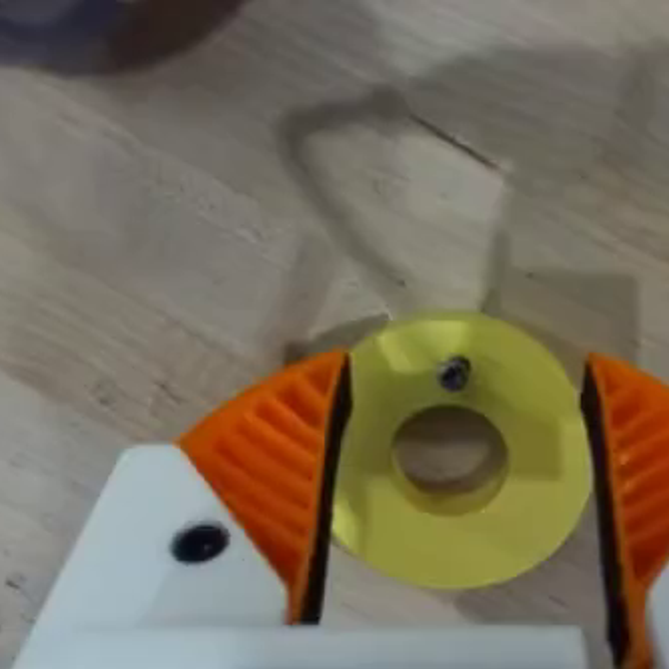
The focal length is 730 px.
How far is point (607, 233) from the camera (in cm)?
22.6
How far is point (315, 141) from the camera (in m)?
0.224
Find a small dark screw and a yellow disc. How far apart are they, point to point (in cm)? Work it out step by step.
Small dark screw: pixel (457, 369), depth ~ 22.1 cm
Yellow disc: pixel (443, 539), depth ~ 23.3 cm
Gap across the image ~ 5.5 cm
Depth gap = 23.3 - 22.1 = 1.2 cm
Straight-line distance = sqrt(gap across the image**2 + depth gap**2) = sqrt(5.5**2 + 1.2**2) = 5.6 cm
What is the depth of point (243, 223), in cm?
23.0
